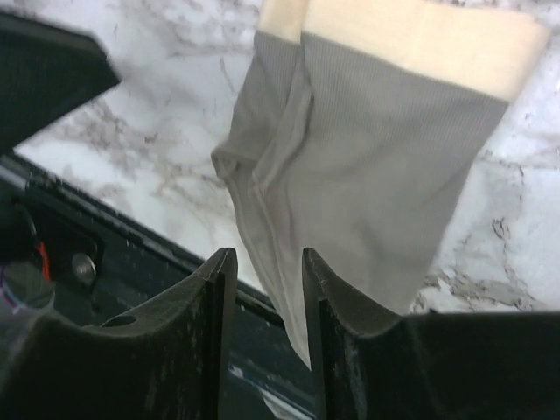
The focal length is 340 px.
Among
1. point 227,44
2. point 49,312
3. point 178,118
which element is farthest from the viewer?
point 49,312

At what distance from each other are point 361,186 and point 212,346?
15.6 cm

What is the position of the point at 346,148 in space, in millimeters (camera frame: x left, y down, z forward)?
(-41, -42, 224)

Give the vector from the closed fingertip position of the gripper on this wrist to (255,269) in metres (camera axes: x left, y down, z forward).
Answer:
(0.015, 0.025, 0.121)

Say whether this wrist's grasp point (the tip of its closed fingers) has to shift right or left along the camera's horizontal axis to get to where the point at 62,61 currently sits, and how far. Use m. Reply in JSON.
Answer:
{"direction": "left", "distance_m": 0.066}

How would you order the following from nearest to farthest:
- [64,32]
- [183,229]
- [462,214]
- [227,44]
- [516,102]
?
[64,32] < [516,102] < [462,214] < [227,44] < [183,229]

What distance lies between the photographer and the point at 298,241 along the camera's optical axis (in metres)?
0.243

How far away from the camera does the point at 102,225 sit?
324 millimetres

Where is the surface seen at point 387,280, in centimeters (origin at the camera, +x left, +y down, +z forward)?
(-7.2, 4.7, 23.6)

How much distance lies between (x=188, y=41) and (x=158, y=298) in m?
0.218

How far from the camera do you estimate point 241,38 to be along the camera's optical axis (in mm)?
235

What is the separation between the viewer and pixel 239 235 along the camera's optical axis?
0.271 meters

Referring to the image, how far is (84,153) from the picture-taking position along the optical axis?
1.010 feet

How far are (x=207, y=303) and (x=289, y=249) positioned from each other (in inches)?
5.74

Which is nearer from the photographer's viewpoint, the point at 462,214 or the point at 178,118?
the point at 462,214

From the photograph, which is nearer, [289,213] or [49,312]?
[289,213]

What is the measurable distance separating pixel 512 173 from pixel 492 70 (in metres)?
0.060

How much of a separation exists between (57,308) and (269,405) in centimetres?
25.1

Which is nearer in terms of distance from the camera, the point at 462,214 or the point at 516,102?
the point at 516,102

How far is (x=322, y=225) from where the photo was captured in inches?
9.53

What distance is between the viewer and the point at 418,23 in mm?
192

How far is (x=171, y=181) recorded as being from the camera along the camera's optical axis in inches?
11.11

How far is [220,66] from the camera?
24.5 centimetres

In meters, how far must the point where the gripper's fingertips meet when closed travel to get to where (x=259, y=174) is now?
0.094

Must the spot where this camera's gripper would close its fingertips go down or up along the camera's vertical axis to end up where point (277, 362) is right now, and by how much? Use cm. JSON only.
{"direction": "down", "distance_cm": 10.7}

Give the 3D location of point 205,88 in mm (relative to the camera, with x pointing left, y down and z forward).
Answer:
(57, -91, 253)

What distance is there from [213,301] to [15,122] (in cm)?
8.7
